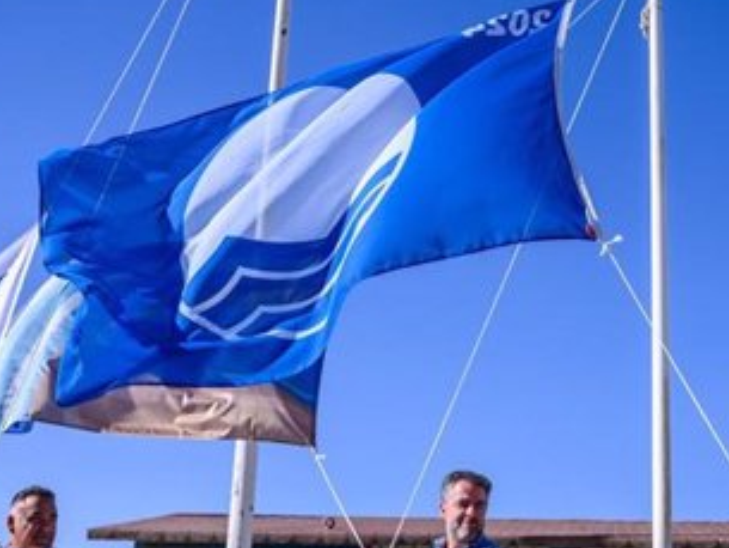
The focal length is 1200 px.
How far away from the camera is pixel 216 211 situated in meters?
6.76

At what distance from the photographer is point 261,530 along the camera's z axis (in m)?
13.6

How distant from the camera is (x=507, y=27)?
693 cm

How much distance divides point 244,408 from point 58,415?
42.7 inches

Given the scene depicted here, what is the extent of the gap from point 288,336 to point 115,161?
1653 millimetres

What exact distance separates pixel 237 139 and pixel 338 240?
40.0 inches

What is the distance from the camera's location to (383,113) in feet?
22.3

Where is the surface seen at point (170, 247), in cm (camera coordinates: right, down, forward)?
(-108, -15, 670)

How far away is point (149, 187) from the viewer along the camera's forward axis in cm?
692

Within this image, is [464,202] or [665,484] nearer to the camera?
[464,202]

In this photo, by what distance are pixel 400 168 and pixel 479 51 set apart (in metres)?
0.93

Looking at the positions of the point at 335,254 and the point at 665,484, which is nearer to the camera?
the point at 335,254

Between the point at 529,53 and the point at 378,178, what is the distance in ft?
3.66

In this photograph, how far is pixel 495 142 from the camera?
645 centimetres

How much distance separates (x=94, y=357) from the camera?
20.9ft

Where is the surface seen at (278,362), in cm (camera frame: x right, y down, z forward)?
(-44, 45, 606)

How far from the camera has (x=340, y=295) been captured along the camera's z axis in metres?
6.12

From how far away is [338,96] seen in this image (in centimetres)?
695

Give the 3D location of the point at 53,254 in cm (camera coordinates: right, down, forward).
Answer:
(-173, -11, 663)

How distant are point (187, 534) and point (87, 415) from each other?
6.89 meters
